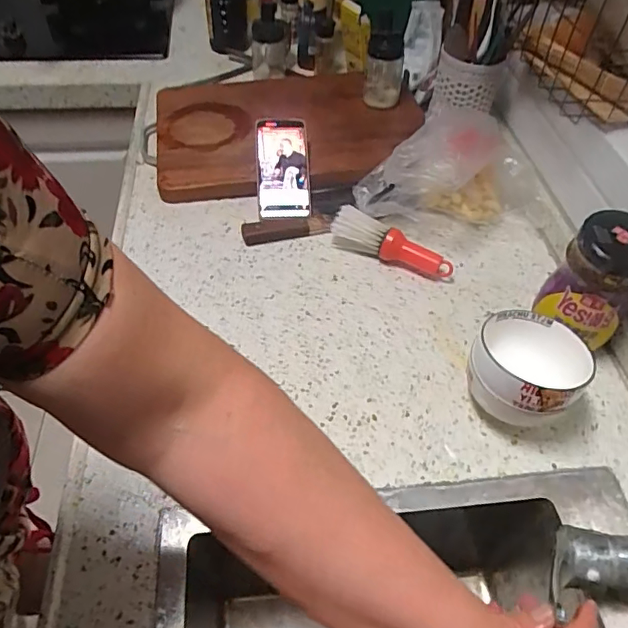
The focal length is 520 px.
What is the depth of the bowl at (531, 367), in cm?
52.8
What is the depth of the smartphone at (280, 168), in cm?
74.9
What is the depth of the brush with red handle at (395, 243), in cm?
67.7
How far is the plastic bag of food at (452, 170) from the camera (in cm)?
69.1
